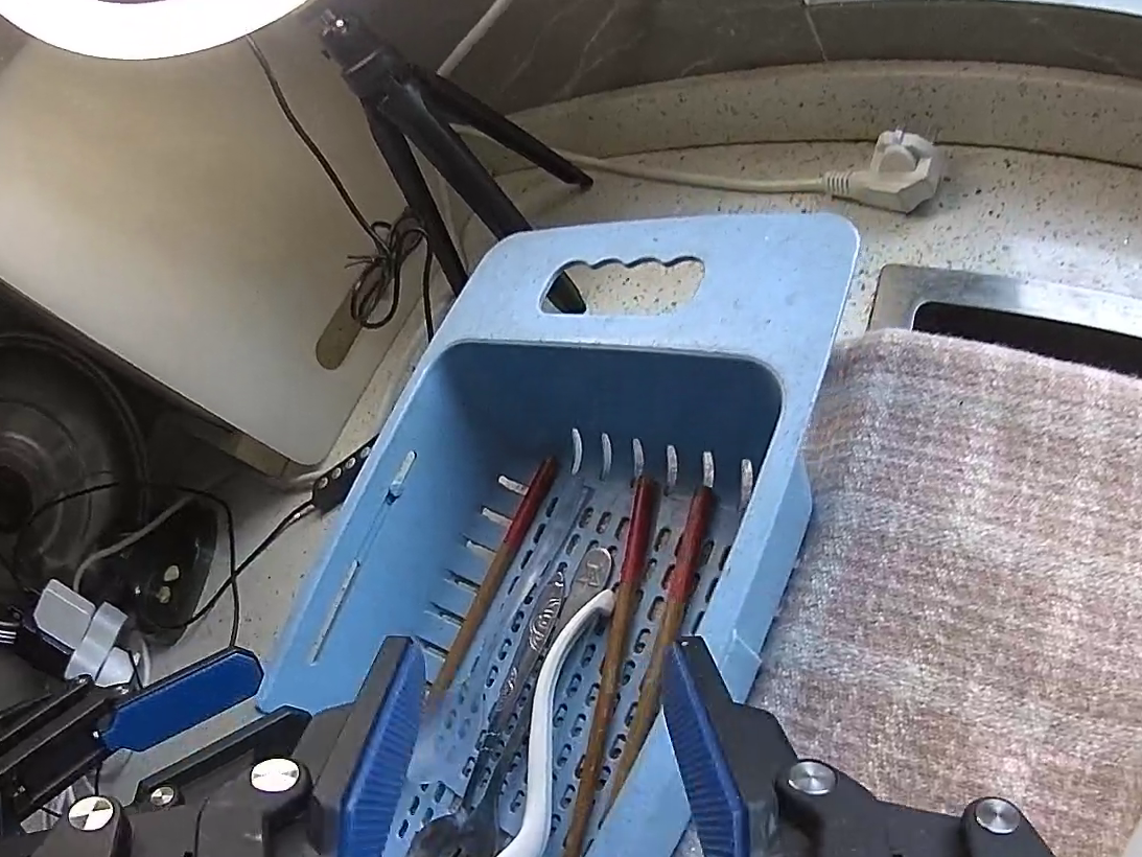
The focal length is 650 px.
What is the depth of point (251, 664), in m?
0.191
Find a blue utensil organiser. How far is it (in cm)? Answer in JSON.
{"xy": [708, 389], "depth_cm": 20.6}
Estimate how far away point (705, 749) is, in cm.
8.7
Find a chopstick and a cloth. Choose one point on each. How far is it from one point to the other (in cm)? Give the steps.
Chopstick: pixel (540, 483), depth: about 30.5 cm
Cloth: pixel (1022, 535), depth: about 15.8 cm
Offset across the image: about 14.9 cm
Depth offset = 30.5 - 15.8 = 14.7 cm
Distance = sqrt(offset across the image^2 + depth offset^2) = sqrt(14.9^2 + 14.7^2) = 20.9 cm
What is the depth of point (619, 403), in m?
0.252
